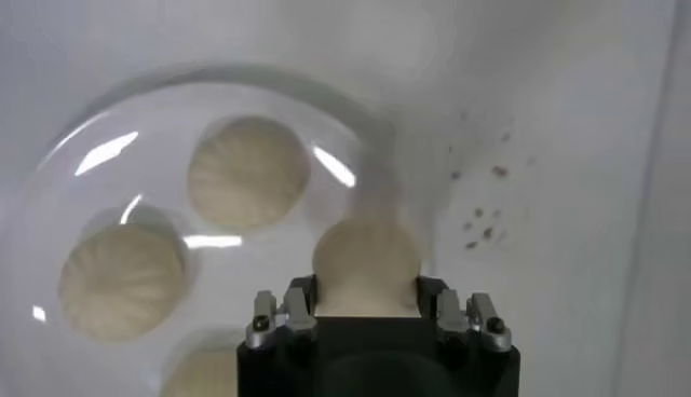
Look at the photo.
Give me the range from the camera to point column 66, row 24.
29 cm
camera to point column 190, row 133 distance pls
30 cm
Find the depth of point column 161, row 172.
30 cm
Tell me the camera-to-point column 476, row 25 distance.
34 cm
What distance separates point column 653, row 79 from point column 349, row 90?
31 cm
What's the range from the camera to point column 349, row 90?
33 cm
